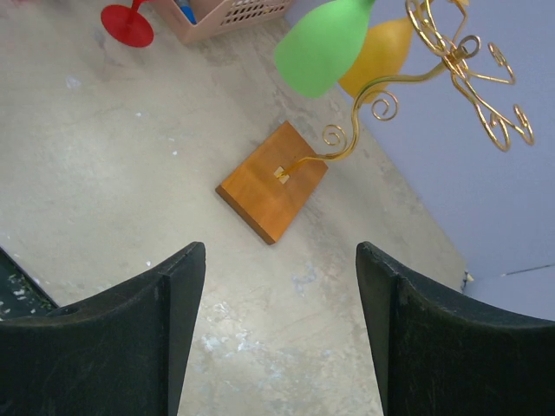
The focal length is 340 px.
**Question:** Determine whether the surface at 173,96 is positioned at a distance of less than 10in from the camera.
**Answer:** no

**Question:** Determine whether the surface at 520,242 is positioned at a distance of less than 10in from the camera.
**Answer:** no

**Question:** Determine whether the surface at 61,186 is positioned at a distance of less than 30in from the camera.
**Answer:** yes

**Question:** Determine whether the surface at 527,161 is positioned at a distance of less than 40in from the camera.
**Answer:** yes

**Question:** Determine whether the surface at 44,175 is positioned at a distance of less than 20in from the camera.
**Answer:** yes

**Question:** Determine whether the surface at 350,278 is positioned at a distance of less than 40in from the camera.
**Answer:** yes

